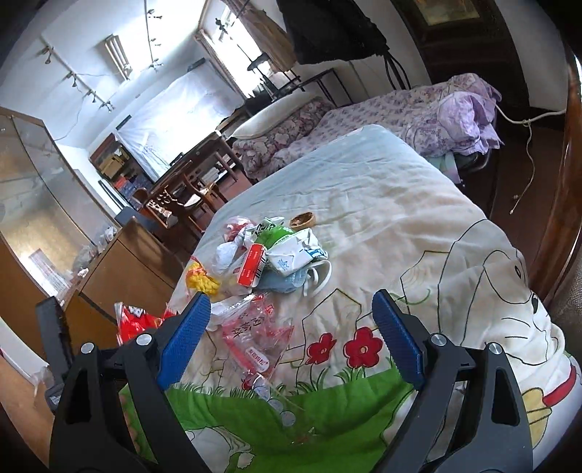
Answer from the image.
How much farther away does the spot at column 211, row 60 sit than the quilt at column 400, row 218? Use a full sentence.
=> Along the optical axis, the spot at column 211, row 60 is offset behind the quilt at column 400, row 218 by 2469 mm.
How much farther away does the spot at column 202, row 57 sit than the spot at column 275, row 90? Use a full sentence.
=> Along the optical axis, the spot at column 202, row 57 is offset behind the spot at column 275, row 90 by 666 mm.
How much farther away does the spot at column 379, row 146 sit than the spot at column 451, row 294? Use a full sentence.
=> Along the optical axis, the spot at column 379, row 146 is offset behind the spot at column 451, row 294 by 208 mm.
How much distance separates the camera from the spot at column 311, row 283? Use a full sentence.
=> From the lens, the spot at column 311, row 283 is about 208 mm away.
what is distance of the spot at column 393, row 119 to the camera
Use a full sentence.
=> Measured from the camera, the spot at column 393, row 119 is 856 mm away.
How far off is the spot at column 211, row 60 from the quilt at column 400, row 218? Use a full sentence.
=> A straight line from the quilt at column 400, row 218 to the spot at column 211, row 60 would be 3983 mm long.
